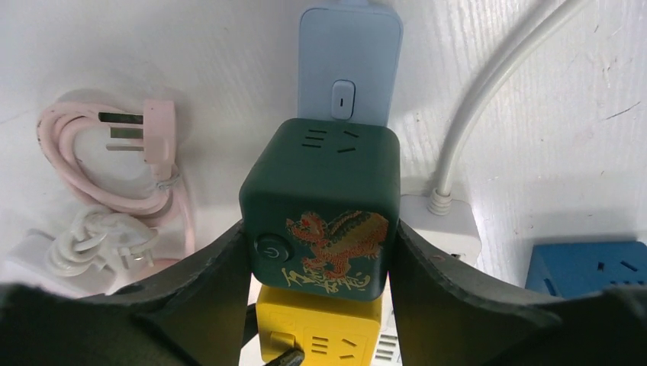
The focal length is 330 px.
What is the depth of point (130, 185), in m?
0.240
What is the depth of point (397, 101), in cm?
17.4
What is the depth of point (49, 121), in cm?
20.2
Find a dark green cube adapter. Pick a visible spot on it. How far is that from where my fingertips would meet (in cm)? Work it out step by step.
Where the fingertips would meet: at (318, 224), depth ≈ 14.9 cm
Dark green cube adapter: at (320, 197), depth ≈ 10.8 cm
Ahead = object depth − fingertip depth = 10.8 − 14.9 = -4.1 cm
Right of the fingertips ≈ 0.1 cm
Down from the fingertips ≈ -1.4 cm
Distance = √(ahead² + right² + down²) = √((-4.1)² + 0.1² + (-1.4)²) = 4.3 cm
